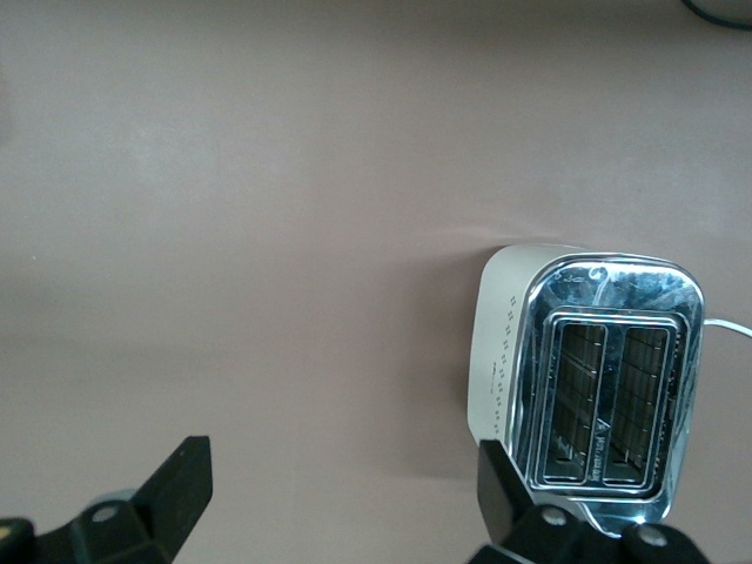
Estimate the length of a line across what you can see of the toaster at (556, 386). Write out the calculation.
Physical span ≈ 20.9 cm
Opposite edges: (469, 375), (692, 404)
Span in the image = √((692 - 469)² + (404 - 375)²) = 225 px
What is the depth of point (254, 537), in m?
0.58
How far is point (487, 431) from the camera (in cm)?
44.6
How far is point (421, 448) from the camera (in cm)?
57.0
